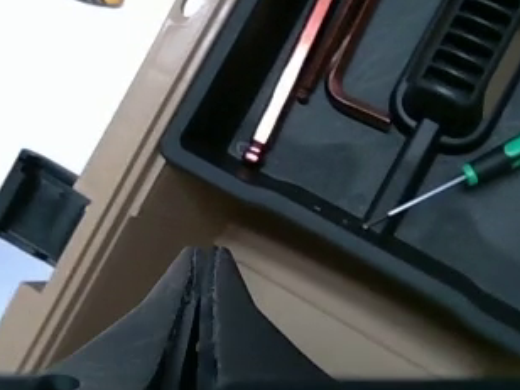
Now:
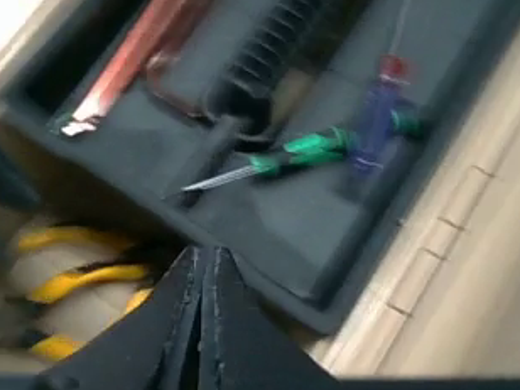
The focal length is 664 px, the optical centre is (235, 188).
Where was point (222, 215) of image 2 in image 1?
[429, 231]
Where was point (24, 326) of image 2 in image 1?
hidden
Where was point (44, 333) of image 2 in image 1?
hidden
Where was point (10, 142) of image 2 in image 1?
[192, 179]
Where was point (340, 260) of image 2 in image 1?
out of view
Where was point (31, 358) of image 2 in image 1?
hidden
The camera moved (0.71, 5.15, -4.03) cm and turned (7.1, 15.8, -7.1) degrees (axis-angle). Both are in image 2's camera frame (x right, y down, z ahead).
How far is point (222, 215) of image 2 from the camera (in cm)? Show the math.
In image 1: (429, 231)
Lens distortion: small
Without the rotation = (429, 231) rotated by (-7.1, -15.8, 7.1) degrees = (231, 324)
Parallax in y = 324 - 215 = 109 px
Pixels from centre = 324 - 188 = 136 px
Depth = (focal length × move down - pixels from centre × move ahead) / parallax = (664 × 5.15 - 136 × (-4.03)) / 109 = (3419.6 - (-548.08)) / 109 = 3967.68 / 109 = 36.4 cm
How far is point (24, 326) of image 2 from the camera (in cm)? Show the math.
In image 1: hidden, so can't triangulate
Depth ≈ 38.7 cm
